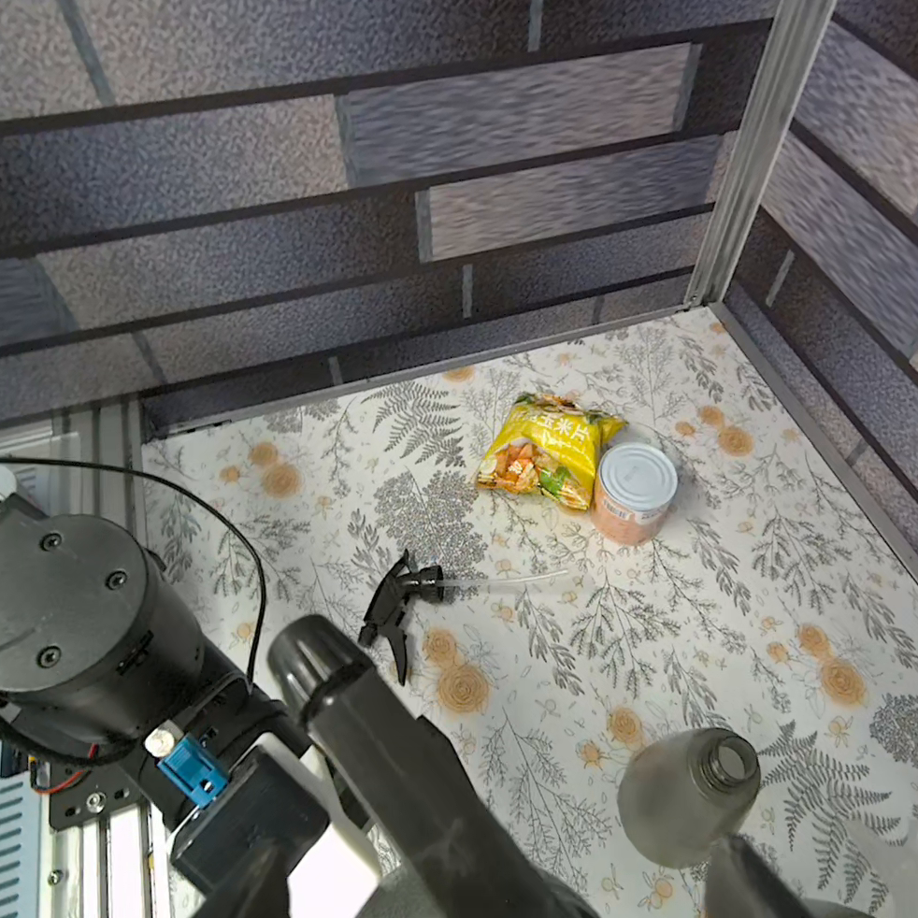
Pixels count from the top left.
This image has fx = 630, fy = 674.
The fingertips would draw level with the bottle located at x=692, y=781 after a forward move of 217 mm.
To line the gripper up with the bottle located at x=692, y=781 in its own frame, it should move 121 mm right and 221 mm down.
